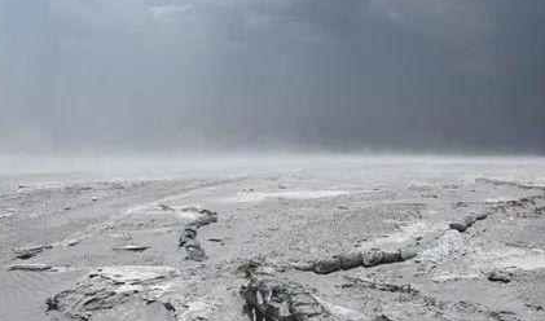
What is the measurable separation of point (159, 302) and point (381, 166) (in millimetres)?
43796

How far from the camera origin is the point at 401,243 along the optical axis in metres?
16.0

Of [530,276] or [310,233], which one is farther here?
[310,233]

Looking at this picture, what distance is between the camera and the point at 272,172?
4108 cm

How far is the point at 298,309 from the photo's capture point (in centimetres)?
967

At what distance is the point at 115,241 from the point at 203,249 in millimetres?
2767

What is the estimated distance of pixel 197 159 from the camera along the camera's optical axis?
6678 cm

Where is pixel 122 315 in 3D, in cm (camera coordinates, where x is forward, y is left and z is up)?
(1169, 293, -303)

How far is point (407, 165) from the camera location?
57.7 m

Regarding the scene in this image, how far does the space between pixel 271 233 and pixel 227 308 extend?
6.75 m

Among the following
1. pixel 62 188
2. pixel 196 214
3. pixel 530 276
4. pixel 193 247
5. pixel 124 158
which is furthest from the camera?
pixel 124 158

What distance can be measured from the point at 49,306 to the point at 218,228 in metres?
7.42

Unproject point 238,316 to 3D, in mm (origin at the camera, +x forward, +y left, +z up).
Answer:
(10903, 610, -2861)

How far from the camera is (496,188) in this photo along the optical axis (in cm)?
2930

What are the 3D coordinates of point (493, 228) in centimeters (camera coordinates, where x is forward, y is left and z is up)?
(1794, -677, -209)

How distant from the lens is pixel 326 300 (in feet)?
34.5

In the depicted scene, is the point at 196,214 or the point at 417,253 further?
the point at 196,214

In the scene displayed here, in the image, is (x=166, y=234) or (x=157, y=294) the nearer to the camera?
(x=157, y=294)

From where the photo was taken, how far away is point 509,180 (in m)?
35.7

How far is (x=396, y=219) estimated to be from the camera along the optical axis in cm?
1900

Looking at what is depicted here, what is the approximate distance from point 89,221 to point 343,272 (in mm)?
10247

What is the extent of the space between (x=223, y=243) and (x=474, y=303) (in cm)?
775

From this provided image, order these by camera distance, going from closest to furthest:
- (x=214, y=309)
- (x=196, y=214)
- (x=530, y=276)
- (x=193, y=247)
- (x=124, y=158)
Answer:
(x=214, y=309) → (x=530, y=276) → (x=193, y=247) → (x=196, y=214) → (x=124, y=158)
